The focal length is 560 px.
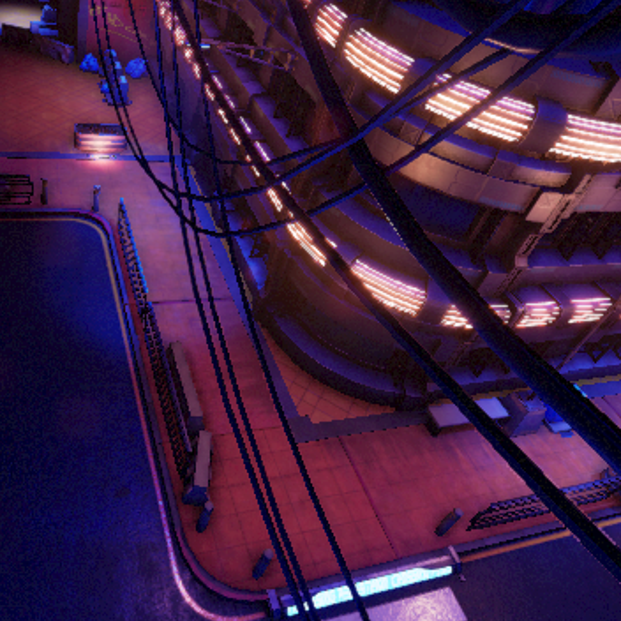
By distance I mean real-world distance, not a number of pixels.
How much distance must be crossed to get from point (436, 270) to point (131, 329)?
15691mm

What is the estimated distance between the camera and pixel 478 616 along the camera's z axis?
14.2 meters

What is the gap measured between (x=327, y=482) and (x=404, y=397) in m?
3.62

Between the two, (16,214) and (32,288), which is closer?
(32,288)

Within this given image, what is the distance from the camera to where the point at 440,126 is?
40.7 feet

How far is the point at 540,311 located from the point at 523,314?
74 cm

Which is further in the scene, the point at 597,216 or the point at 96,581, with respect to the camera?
the point at 597,216

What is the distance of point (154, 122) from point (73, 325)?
1383 cm

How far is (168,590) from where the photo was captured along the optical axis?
12.1 m

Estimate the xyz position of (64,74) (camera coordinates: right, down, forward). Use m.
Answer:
(-12.90, -12.38, 26.91)

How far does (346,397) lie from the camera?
1731cm

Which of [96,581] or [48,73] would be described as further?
[48,73]

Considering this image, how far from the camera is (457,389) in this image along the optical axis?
5.85 ft

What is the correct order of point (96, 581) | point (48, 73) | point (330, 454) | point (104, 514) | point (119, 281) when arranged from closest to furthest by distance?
point (96, 581) → point (104, 514) → point (330, 454) → point (119, 281) → point (48, 73)

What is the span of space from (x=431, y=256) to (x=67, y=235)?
19.2 metres

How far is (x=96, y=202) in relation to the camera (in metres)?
19.5

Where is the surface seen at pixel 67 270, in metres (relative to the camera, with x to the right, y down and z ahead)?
(-8.06, -1.33, 17.51)

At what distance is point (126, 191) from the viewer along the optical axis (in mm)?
21268

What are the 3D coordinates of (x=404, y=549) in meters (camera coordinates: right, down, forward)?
(2.04, 5.58, 14.50)

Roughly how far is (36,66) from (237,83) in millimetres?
14936

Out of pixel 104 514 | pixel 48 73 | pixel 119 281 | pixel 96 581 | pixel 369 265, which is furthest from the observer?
pixel 48 73

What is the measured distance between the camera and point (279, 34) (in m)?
16.1

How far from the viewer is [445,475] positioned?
1650 centimetres
